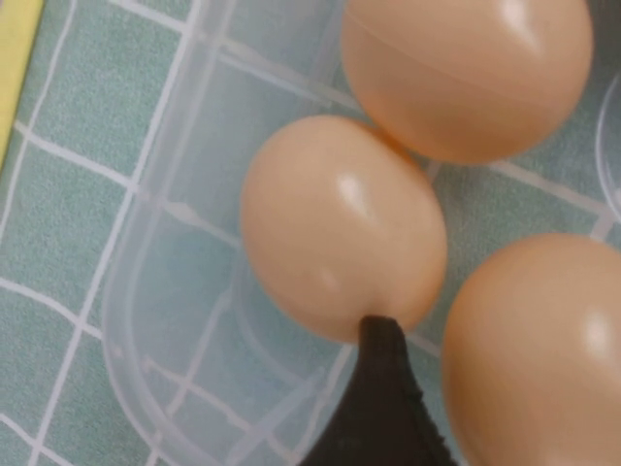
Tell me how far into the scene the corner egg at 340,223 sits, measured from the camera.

The camera is 12.0 cm from the corner egg at 340,223.

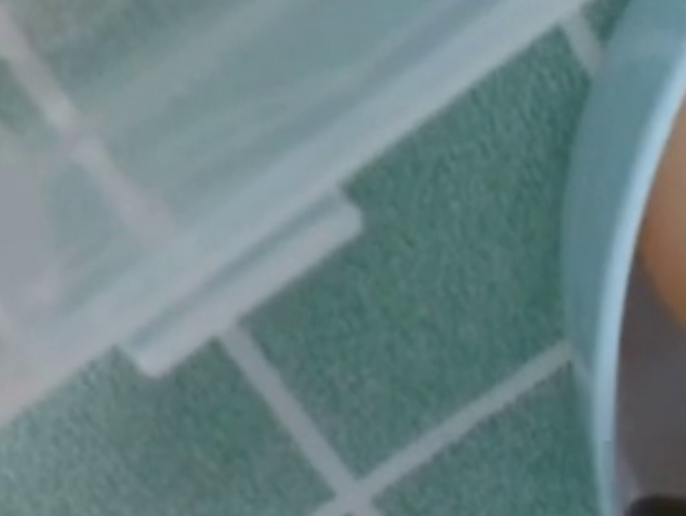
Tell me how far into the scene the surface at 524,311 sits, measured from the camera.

The camera is 15.7 cm from the surface at 524,311.

